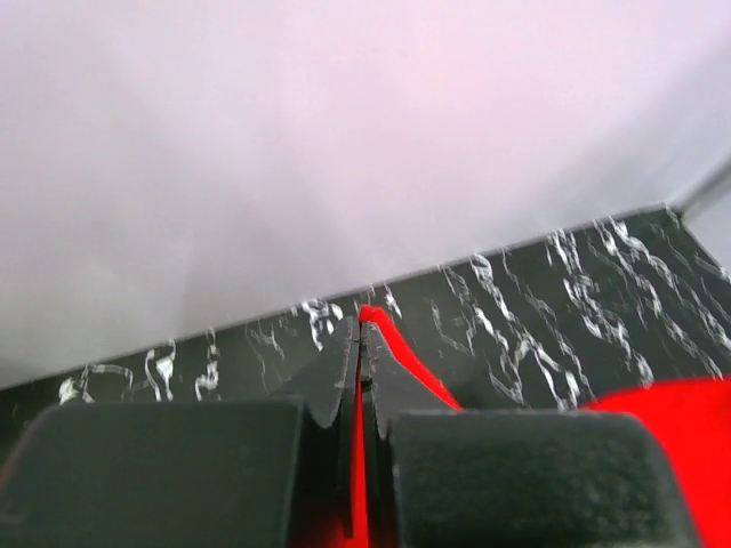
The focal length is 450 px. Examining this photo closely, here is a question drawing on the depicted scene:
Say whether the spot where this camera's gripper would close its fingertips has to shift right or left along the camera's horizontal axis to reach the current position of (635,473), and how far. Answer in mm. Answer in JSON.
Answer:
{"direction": "right", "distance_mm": 21}

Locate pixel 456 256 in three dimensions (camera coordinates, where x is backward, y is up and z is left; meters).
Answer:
(-0.547, 0.027, -0.109)

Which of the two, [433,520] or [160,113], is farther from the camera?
[160,113]

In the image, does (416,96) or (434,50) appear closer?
(434,50)

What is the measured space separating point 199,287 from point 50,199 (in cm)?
14.5

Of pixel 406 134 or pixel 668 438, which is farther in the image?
pixel 668 438

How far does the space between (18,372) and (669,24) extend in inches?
23.28

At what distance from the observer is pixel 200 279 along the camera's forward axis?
1.216 feet

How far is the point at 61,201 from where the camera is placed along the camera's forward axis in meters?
0.253

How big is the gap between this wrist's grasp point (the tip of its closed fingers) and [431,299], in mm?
376

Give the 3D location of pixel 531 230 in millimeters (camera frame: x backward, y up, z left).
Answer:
(-574, 62, -212)

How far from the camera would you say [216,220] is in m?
0.318

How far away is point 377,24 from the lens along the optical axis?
0.234 metres

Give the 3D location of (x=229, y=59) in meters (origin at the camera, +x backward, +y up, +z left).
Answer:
(-0.220, 0.109, 0.069)

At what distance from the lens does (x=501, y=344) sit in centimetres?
50.5

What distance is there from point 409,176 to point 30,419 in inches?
14.90

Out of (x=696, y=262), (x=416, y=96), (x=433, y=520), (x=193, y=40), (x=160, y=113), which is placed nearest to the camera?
(x=433, y=520)

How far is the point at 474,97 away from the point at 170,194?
8.51 inches

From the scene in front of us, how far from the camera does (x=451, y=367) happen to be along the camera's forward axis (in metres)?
0.477

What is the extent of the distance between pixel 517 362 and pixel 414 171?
26.1 centimetres

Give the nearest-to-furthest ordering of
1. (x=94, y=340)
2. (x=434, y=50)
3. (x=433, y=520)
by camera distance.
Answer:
(x=433, y=520), (x=434, y=50), (x=94, y=340)

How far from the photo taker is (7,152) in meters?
0.216

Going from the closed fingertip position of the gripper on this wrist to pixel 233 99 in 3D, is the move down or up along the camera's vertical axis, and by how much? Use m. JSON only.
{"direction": "up", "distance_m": 0.116}

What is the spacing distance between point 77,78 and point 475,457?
24.1cm

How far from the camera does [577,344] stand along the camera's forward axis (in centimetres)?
52.6

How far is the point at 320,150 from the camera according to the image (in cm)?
29.9

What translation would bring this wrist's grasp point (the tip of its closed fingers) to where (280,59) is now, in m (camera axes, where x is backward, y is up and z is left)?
(-0.082, 0.133, 0.043)
